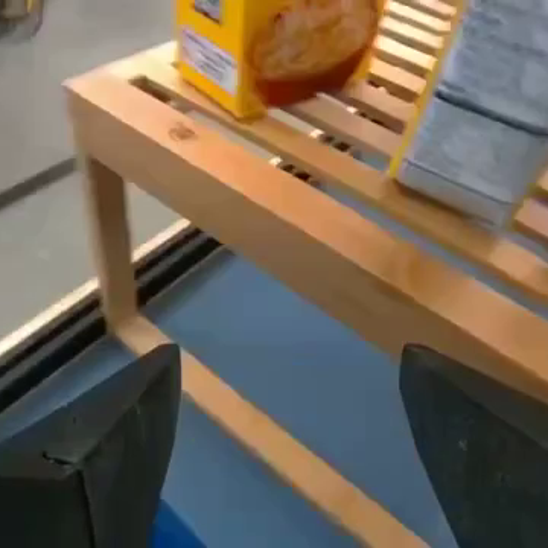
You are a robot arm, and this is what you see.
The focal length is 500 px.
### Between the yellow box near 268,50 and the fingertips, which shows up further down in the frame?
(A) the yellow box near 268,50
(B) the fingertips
(B) the fingertips

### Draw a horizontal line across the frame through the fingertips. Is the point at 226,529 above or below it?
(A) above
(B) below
(B) below

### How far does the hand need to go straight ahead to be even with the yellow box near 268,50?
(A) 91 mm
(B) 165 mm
(A) 91 mm

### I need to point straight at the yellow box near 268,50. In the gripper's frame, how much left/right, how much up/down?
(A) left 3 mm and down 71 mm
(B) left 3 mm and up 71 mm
(B) left 3 mm and up 71 mm

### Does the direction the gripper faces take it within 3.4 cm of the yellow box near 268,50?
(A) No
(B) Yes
(A) No

